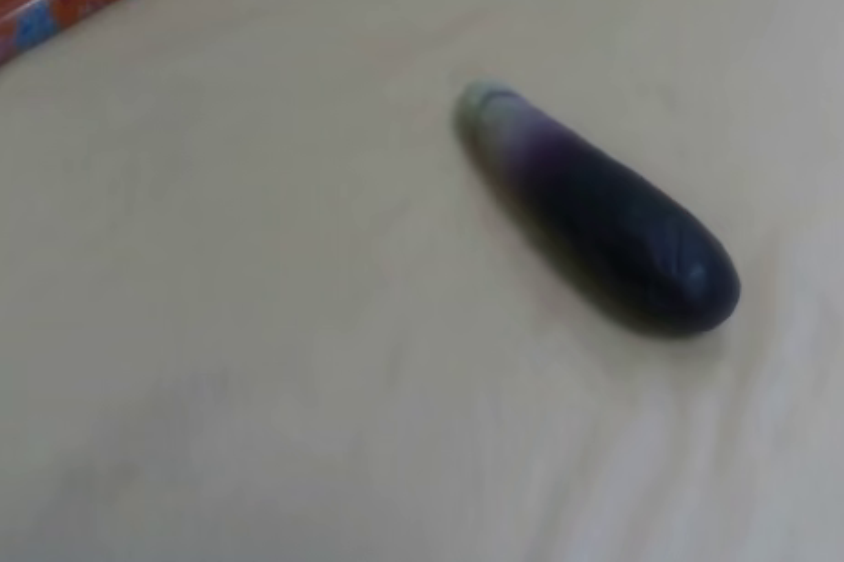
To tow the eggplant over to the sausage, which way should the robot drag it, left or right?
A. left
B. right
A. left
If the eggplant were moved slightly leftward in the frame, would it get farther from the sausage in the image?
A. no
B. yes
A. no
